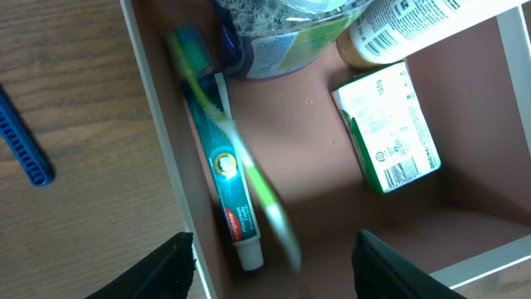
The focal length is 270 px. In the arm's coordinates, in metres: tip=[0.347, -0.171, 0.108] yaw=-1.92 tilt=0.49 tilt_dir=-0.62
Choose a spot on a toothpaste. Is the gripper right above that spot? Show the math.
Toothpaste: at (224, 159)
Where the gripper would land: (246, 199)
Offset right in the image ≈ -0.016 m
Offset up in the image ≈ 0.028 m
Image right, in the arm's axes = (cos(yaw), sin(yaw)) = (cos(-1.92), sin(-1.92)) = (-0.342, -0.940)
Image up, in the arm's axes = (-sin(yaw), cos(yaw)) = (0.940, -0.342)
Move = offset right × image right + offset up × image up = -0.016 × (-0.342, -0.940) + 0.028 × (0.940, -0.342) = (0.032, 0.005) m
Goal = tip + move = (0.347, -0.171) + (0.032, 0.005) = (0.379, -0.166) m
Length of the move = √(0.032² + 0.005²) = 0.032 m
Lined up (within 0.02 m)? 0.032 ≥ 0.02, so no
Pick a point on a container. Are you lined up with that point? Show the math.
Container: at (452, 220)
Where the gripper would land: (246, 199)
Offset right in the image ≈ 0.155 m
Offset up in the image ≈ -0.016 m
Image right, in the arm's axes = (cos(yaw), sin(yaw)) = (cos(-1.92), sin(-1.92)) = (-0.342, -0.940)
Image up, in the arm's axes = (-sin(yaw), cos(yaw)) = (0.940, -0.342)
Move = offset right × image right + offset up × image up = 0.155 × (-0.342, -0.940) + (-0.016) × (0.940, -0.342) = (-0.068, -0.140) m
Goal = tip + move = (0.347, -0.171) + (-0.068, -0.140) = (0.279, -0.311) m
Length of the move = √((-0.068)² + (-0.140)²) = 0.156 m
Lined up (within 0.02 m)? 0.156 ≥ 0.02, so no
